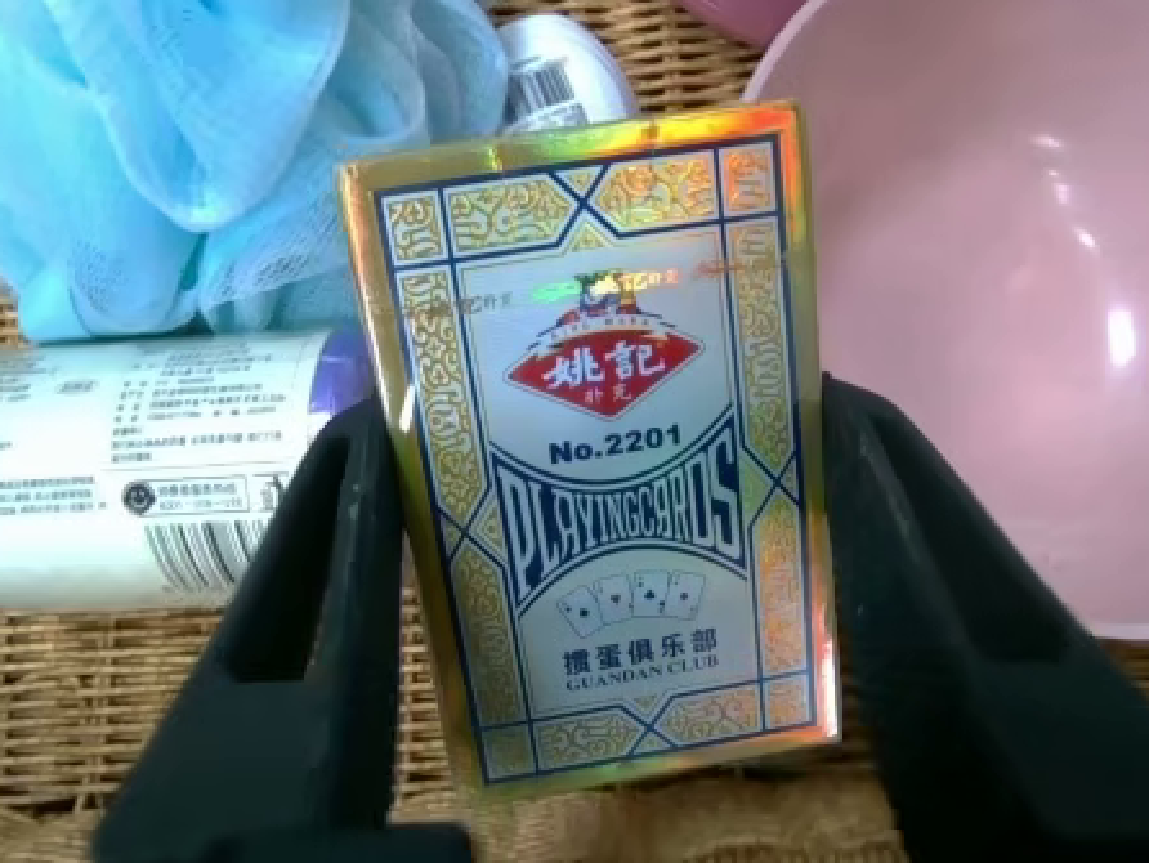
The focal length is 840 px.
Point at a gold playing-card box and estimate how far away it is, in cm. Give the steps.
Location: (606, 462)
Edges: (566, 129), (658, 774)
Apparent span = √((658 - 566)² + (774 - 129)²) = 652 px
True span ≈ 9.0 cm
Depth = focal length × true span / apparent span = 840 × 9.0 / 652 = 11.6 cm
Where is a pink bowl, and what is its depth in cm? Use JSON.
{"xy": [1121, 292], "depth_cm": 21.4}
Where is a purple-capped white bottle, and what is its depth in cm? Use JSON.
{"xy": [91, 475], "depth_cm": 17.9}
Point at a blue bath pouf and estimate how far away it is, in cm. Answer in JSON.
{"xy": [184, 140], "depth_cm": 15.1}
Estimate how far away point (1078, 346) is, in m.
0.216
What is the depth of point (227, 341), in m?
0.189
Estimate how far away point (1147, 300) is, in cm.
21.1
